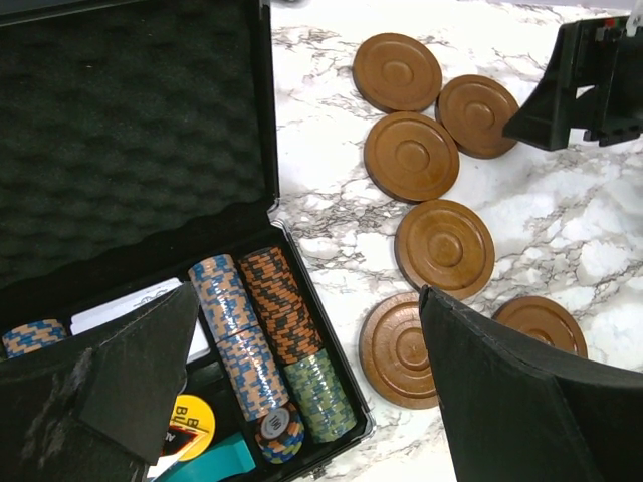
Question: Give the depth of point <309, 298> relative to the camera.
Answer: 13.8 in

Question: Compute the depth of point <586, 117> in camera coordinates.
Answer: 15.1 in

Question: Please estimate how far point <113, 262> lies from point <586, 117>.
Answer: 18.0 in

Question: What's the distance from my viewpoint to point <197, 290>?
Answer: 13.0 in

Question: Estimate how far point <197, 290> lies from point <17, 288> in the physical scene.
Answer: 5.3 in

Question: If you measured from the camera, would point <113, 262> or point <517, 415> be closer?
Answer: point <517, 415>

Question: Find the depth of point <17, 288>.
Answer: 11.9 in

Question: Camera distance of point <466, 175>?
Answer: 17.9 in

